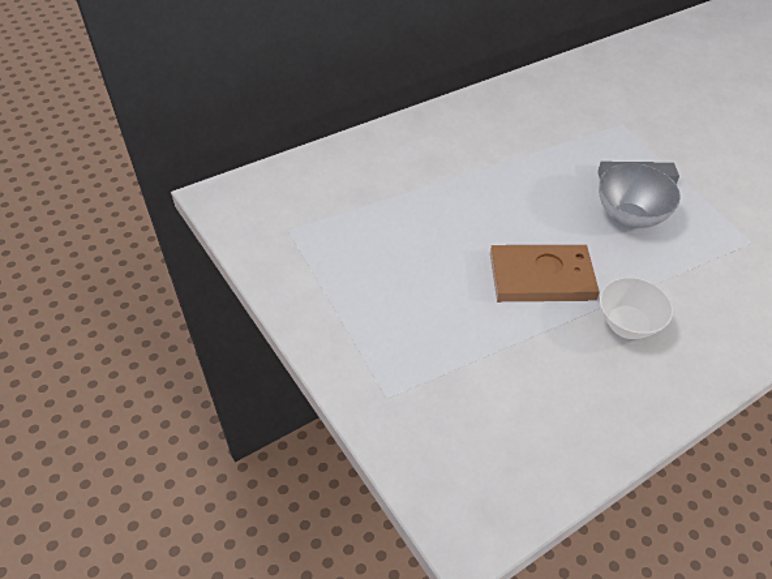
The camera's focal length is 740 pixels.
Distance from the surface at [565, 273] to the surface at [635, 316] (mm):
98
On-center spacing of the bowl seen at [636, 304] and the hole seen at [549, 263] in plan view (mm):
118
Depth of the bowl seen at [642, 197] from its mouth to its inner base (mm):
44
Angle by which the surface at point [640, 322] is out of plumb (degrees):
89
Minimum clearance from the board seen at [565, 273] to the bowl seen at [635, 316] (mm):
12
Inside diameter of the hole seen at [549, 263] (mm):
35
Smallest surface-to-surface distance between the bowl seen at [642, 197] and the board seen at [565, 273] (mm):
55
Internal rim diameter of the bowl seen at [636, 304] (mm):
80
